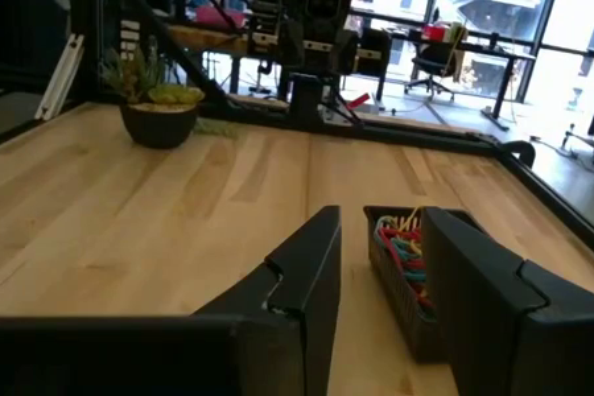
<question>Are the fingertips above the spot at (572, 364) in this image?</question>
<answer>yes</answer>
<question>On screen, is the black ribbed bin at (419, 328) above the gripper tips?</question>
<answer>no</answer>
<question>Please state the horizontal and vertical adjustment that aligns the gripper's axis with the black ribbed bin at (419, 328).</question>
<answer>3.7 centimetres to the right, then 16.1 centimetres down</answer>
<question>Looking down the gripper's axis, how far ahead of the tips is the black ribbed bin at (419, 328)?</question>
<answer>14.3 centimetres</answer>
